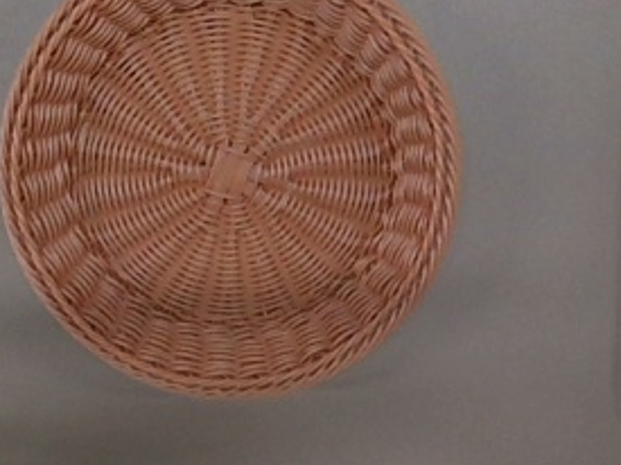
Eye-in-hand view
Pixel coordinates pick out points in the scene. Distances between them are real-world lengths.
point (55, 240) to point (556, 405) dist: 38.4 centimeters.
distance from camera to point (398, 305): 57.9 centimeters.
depth to point (55, 240): 58.2 centimeters.
point (37, 172) camera range: 57.0 centimeters.
camera-to-point (604, 256) distance: 64.0 centimeters.
